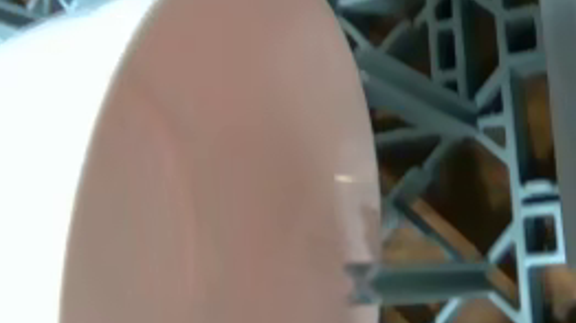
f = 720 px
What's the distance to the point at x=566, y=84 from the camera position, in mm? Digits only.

140

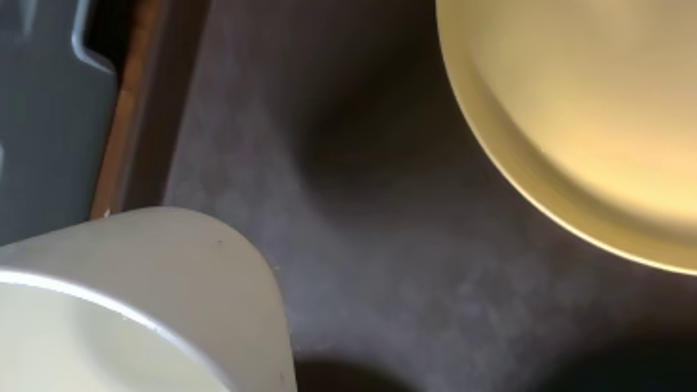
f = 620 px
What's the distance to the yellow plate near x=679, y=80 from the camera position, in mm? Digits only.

218

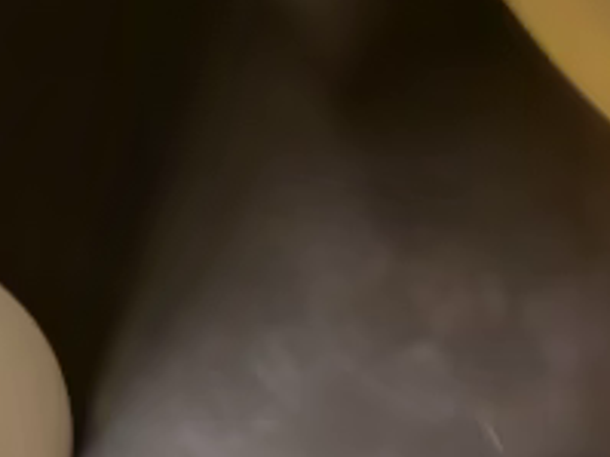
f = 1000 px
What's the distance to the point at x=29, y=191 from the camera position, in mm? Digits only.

150

